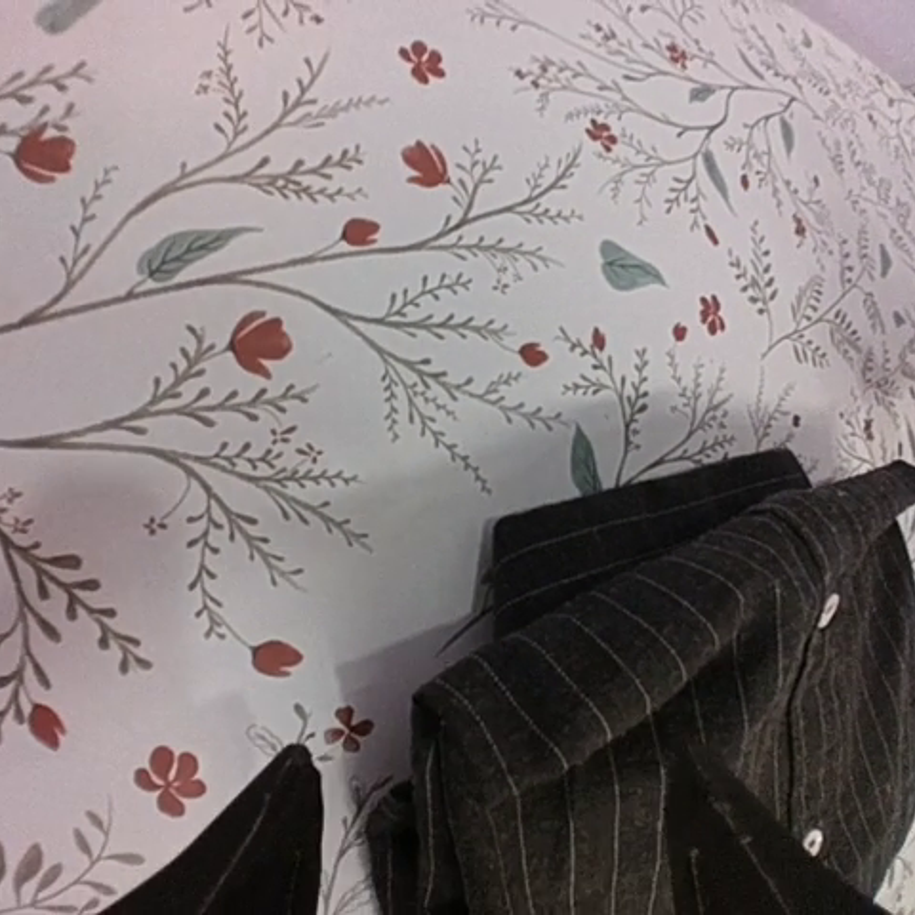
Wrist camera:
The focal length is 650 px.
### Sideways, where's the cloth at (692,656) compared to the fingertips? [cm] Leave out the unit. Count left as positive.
-4.3

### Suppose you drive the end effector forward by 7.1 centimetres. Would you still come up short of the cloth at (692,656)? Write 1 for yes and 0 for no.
0

